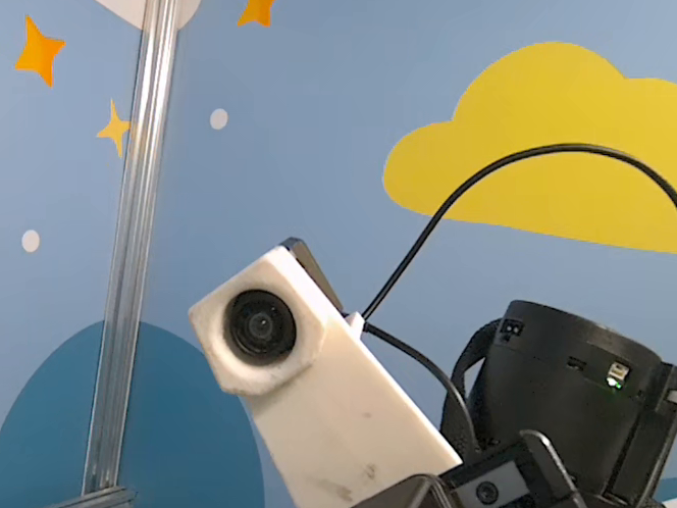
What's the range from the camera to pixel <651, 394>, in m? Maybe 0.240 meters.
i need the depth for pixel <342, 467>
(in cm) Approximately 19.6 centimeters.
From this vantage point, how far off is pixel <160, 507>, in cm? Its depth is about 78.2 centimeters.
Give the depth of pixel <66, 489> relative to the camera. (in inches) It's roughly 29.8 inches from the lens.
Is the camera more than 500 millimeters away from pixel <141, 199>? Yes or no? yes
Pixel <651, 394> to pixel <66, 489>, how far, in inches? Looks like 27.8 inches.
